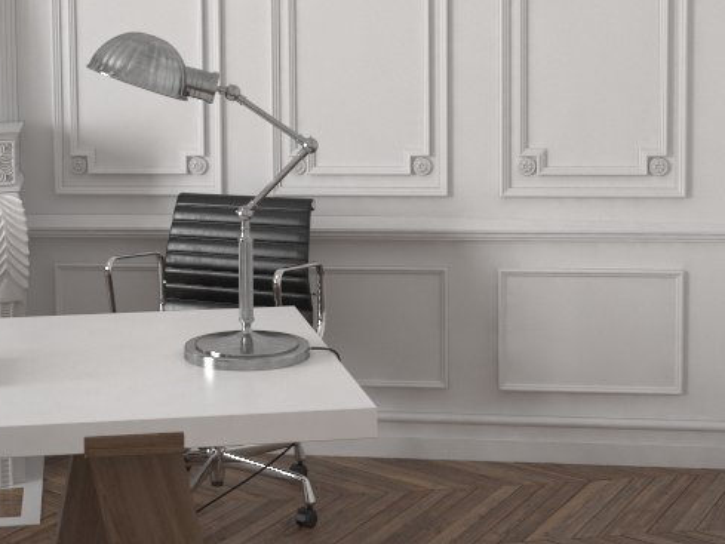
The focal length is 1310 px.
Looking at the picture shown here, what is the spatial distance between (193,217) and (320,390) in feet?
5.58

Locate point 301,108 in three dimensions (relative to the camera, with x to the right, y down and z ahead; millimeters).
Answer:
(-202, -545, 4368)

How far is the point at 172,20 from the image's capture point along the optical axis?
4.34 meters

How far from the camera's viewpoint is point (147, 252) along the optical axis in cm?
412

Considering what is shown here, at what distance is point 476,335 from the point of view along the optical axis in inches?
176

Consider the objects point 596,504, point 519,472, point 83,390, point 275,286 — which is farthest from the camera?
point 519,472

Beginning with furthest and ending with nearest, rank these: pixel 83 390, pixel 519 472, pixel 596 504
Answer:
pixel 519 472 → pixel 596 504 → pixel 83 390

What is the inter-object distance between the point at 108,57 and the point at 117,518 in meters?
0.91

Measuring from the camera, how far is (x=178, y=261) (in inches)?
164

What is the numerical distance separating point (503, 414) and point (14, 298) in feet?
5.46

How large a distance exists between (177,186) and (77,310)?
1.85ft

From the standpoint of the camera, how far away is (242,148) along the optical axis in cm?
440

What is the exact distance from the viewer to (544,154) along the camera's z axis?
14.3 feet

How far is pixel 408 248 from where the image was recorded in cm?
444

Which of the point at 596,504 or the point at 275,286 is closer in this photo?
the point at 275,286

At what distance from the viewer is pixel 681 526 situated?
13.1ft

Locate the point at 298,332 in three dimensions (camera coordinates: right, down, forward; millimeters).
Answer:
(-148, 138, 3054)

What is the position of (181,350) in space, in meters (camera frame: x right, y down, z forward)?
(-0.40, 0.17, 2.88)

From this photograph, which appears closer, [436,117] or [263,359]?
[263,359]

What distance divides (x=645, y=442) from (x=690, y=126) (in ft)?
3.43

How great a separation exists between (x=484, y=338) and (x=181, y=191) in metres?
1.13

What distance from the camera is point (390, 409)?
4.54 metres
